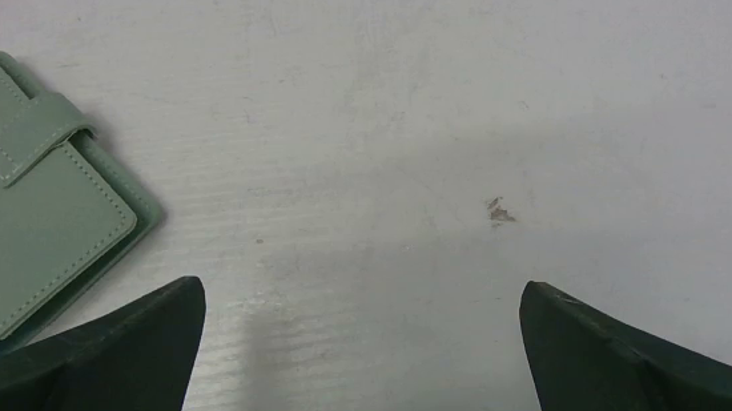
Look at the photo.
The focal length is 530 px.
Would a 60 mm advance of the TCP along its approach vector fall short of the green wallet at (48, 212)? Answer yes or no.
No
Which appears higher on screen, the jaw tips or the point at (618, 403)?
The jaw tips
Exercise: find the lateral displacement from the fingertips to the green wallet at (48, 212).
Left 4.4 in
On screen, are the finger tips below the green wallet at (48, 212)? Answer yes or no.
Yes
